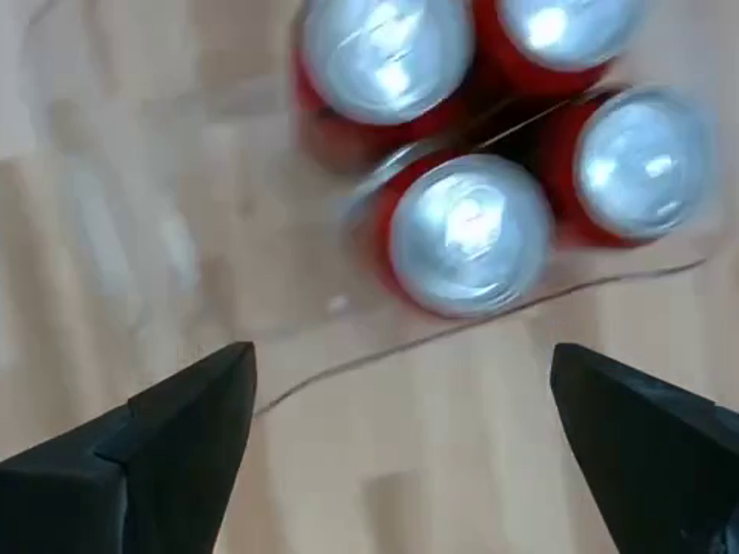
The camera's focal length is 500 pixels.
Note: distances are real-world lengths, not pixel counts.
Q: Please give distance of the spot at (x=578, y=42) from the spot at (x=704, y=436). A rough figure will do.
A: 6 inches
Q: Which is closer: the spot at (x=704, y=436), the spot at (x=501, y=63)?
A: the spot at (x=704, y=436)
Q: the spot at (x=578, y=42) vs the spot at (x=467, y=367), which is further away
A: the spot at (x=467, y=367)
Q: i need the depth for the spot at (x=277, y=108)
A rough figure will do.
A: 11 inches
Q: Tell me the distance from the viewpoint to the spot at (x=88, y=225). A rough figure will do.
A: 11 inches
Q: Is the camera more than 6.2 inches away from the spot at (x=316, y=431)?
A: yes
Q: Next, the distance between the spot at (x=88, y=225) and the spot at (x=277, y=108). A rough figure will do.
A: 5 inches
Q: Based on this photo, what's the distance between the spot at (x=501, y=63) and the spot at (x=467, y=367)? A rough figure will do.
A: 7 inches
